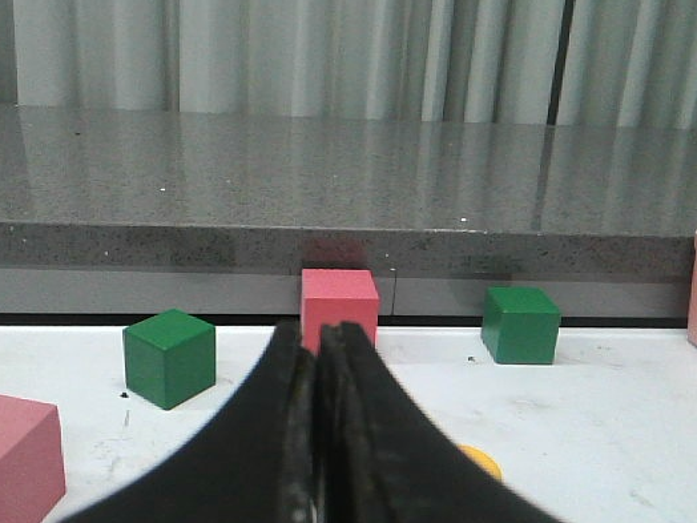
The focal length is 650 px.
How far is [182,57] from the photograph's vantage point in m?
1.117

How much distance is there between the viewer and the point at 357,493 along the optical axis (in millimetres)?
75

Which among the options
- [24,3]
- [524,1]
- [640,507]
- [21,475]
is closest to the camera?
[21,475]

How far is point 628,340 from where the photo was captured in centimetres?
60.9

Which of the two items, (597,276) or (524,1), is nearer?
(597,276)

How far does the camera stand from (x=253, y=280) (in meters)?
0.582

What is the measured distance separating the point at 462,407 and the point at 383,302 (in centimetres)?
14.0

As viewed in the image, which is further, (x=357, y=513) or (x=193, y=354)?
(x=193, y=354)

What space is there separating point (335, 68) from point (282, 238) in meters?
0.680

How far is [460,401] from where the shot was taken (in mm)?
501

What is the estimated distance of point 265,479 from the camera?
0.069m

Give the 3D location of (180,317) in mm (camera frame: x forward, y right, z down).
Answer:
(492, -127, 42)

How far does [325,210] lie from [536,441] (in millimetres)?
275

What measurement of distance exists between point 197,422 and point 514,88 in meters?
0.951

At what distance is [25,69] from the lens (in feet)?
3.550

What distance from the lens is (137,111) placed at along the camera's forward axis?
43.87 inches

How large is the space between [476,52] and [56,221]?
849 millimetres

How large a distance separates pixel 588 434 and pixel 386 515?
44.8 centimetres

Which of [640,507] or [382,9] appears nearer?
[640,507]

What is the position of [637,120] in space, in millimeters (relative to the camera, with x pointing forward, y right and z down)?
(1228, 537, -263)

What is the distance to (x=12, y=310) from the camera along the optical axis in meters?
0.575

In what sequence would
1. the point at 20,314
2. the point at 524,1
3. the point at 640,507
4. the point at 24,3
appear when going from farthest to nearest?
the point at 524,1 → the point at 24,3 → the point at 20,314 → the point at 640,507

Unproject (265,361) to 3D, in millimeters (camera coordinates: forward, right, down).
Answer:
(104, -13, 16)
